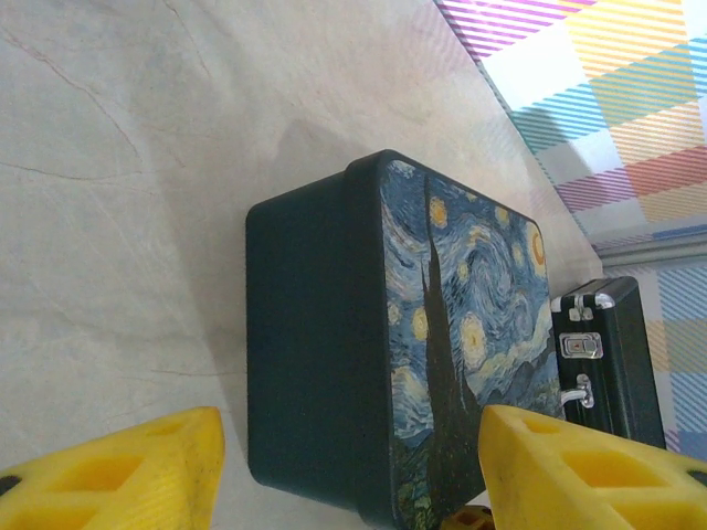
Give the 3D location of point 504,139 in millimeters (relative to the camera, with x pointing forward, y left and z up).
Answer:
(467, -170, 137)

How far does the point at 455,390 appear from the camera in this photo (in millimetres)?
163

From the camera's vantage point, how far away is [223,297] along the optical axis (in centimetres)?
17.9

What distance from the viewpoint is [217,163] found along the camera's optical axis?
0.612 feet

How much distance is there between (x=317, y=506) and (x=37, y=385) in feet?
0.43

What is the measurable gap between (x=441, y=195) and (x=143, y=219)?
0.377 feet

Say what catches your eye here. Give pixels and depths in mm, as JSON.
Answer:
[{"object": "closed tin", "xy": [333, 332], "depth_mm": 148}]

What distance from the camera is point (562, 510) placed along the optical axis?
60 mm

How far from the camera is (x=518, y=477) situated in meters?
0.07

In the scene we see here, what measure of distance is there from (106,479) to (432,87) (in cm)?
35.3

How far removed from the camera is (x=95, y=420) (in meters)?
0.14

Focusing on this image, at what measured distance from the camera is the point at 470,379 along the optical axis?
0.567 feet

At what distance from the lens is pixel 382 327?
0.442ft

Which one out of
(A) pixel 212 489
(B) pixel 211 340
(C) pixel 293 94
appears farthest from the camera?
(C) pixel 293 94

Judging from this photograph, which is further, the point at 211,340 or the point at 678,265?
the point at 678,265

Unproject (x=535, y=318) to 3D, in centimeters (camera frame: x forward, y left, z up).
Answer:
(24.0, -10.4, -2.9)

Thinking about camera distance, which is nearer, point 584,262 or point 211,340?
point 211,340

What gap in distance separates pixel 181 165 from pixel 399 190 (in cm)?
8.8
